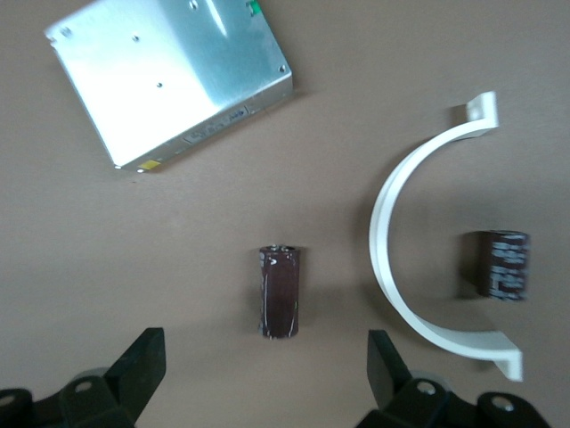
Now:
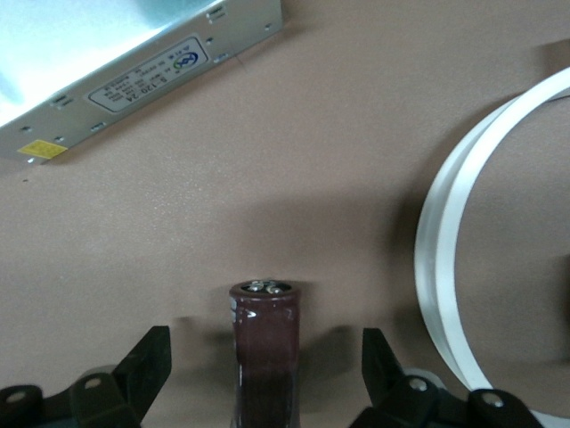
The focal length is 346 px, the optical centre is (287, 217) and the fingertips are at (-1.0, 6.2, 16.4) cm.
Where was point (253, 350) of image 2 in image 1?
[273, 282]
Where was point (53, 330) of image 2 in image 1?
[150, 273]
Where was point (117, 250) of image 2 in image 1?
[189, 225]
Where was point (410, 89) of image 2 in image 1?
[369, 132]
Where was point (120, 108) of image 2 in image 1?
[195, 141]
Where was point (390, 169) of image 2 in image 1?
[356, 180]
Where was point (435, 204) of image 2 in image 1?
[380, 203]
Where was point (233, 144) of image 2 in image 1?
[262, 162]
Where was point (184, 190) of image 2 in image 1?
[231, 190]
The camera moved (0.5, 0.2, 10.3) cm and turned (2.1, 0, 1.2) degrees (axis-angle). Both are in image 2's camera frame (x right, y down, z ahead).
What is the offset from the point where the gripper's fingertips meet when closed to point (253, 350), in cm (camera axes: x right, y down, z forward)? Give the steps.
Match in image 1: (273, 282)
Lens distortion: small
Corrected for the turn = (273, 282) rotated by (-2.1, 0, -1.2) degrees = (274, 296)
Disparity in y = 296 - 350 = -54 px
Pixels from centre = 296 - 217 = 79 px
Depth = (focal length * move down - pixels from centre * move ahead) / disparity = (346 * 0.2 - 79 * 10.3) / (-54) = (69.2 - 813.7) / (-54) = -744.5 / (-54) = 13.8 cm
Right of the camera = (x - centre x) * depth / focal length = (253 - 287) * 13.8 / 346 = -1.4 cm
Down from the camera = (y - centre y) * depth / focal length = (350 - 217) * 13.8 / 346 = 5.3 cm
From the fingertips = (right, down, depth) - fingertips = (-1.4, 5.3, 13.8) - (-1.0, 6.2, 16.4) = (-0.4, -0.9, -2.6) cm
Between the fingers? maybe
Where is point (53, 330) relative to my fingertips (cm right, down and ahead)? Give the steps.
Match in image 1: (150, 273)
Lens distortion: small
Corrected for the turn = (150, 273) rotated by (-2.1, 0, -1.2) degrees = (150, 289)
Disparity in x = 150 - 53 = 97 px
Pixels from centre = 150 - 287 = -137 px
Depth = (focal length * move right - pixels from centre * move ahead) / disparity = (346 * 0.5 - (-137) * 10.3) / 97 = (173 - (-1411.1)) / 97 = 1584.1 / 97 = 16.3 cm
Right of the camera ≈ -11.2 cm
Down from the camera ≈ 5.4 cm
From the fingertips = (right, down, depth) - fingertips = (-11.2, 5.4, 16.3) - (-1.0, 6.2, 16.4) = (-10.2, -0.8, -0.1) cm
Between the fingers? no
